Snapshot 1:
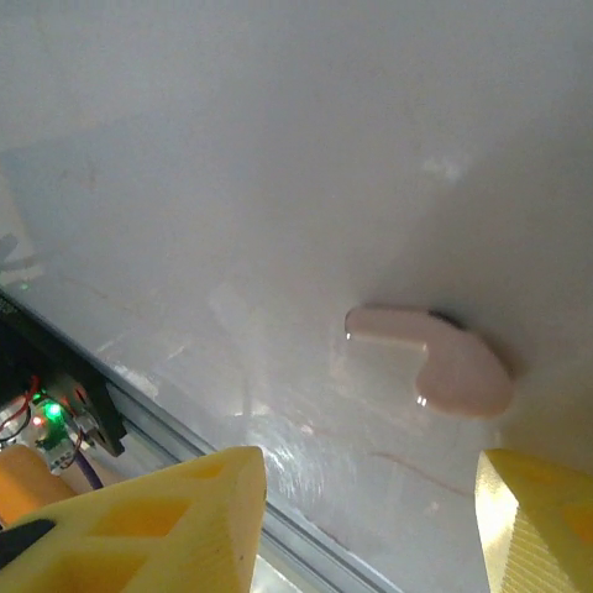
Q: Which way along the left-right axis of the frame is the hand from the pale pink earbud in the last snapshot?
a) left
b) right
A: a
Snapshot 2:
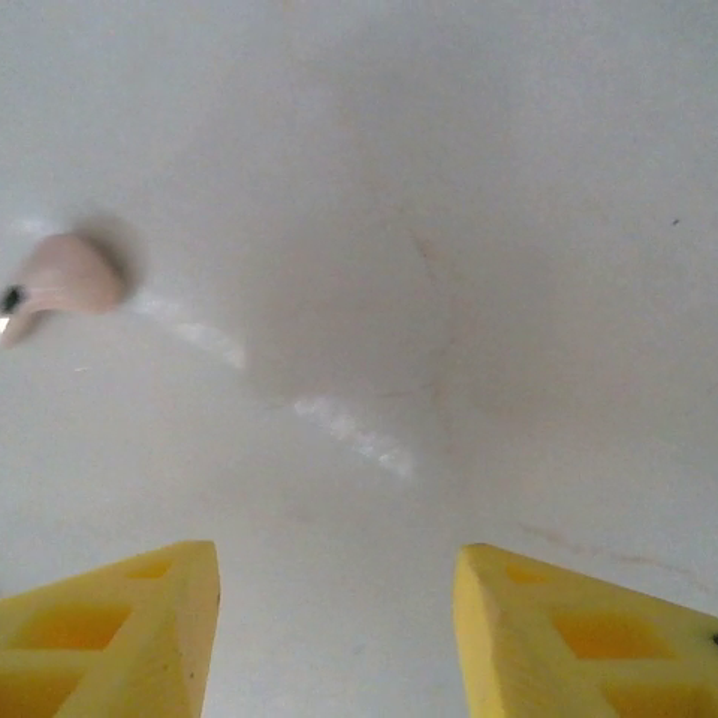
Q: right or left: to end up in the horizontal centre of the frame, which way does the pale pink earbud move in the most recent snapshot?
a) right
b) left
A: a
